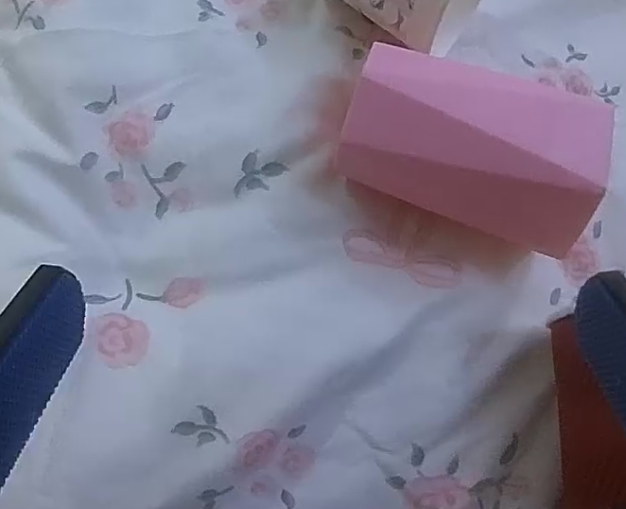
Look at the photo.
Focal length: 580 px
The actual distance between the surface at (338, 443) and the surface at (35, 39) is close to 20.0 cm.
Seen from the camera, the surface at (35, 39) lies at a depth of 21.3 cm.
In this image, the depth of the surface at (203, 354) is roughly 20.4 cm.
In this photo, of the surface at (619, 183) and the surface at (338, 443), the more distant one is the surface at (619, 183).
The camera depth at the surface at (170, 93) is 22.8 cm.
Measured from the camera, the surface at (44, 113) is 21.1 cm away.
